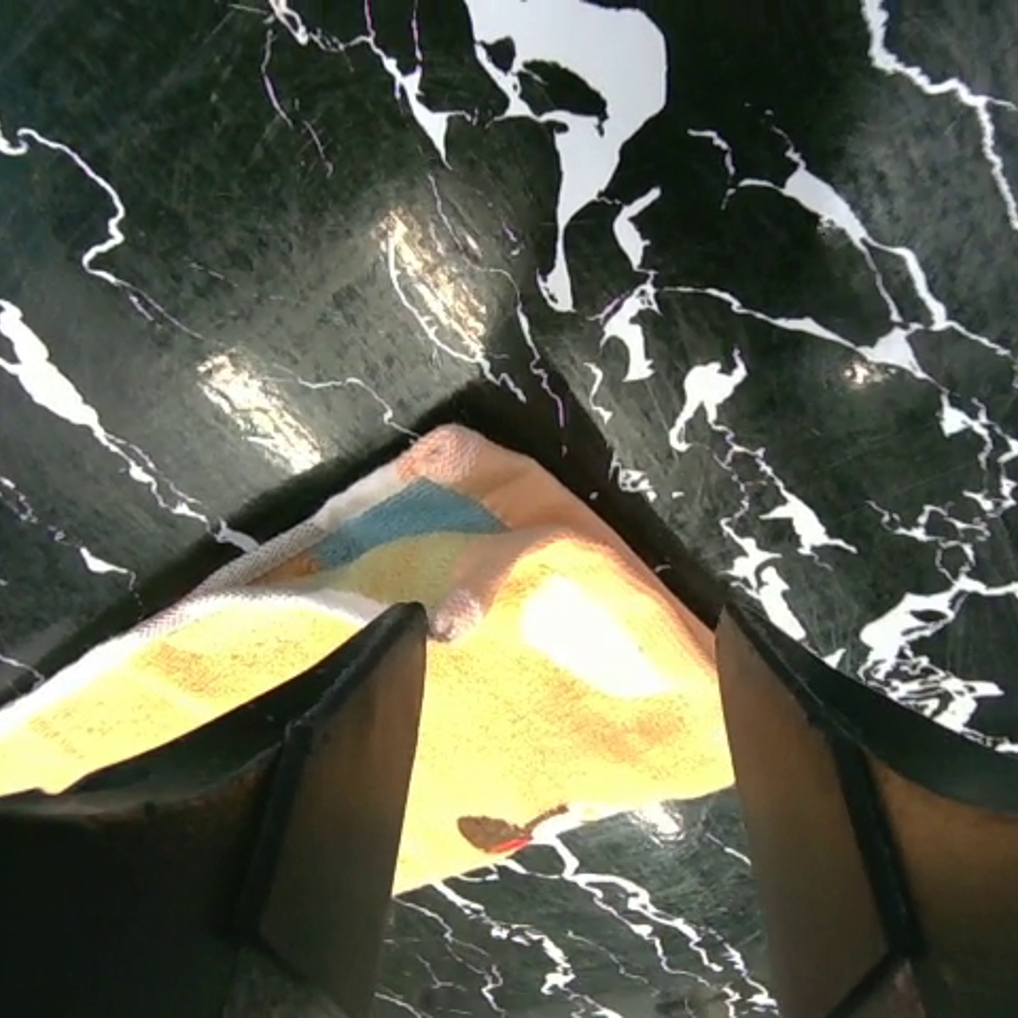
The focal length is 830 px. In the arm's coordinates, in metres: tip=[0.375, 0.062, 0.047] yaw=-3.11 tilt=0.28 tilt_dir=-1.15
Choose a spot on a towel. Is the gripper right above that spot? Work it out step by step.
Towel: pixel (573, 700)
Where the gripper would land: (582, 552)
Offset right in the picture ≈ -0.004 m
Offset up in the picture ≈ -0.048 m
Picture right, in the arm's axes = (cos(yaw), sin(yaw)) = (cos(-3.11), sin(-3.11)) = (-1.000, -0.032)
Picture up, in the arm's axes = (-sin(yaw), cos(yaw)) = (0.032, -1.000)
Move = offset right * picture right + offset up * picture up = -0.004 * (-1.000, -0.032) + (-0.048) * (0.032, -1.000) = (0.002, 0.048) m
New position = tip + move = (0.375, 0.062) + (0.002, 0.048) = (0.377, 0.110) m
Length of the move = sqrt(0.002^2 + 0.048^2) = 0.048 m
Lined up (within 0.02 m)? 0.048 >= 0.02, so no
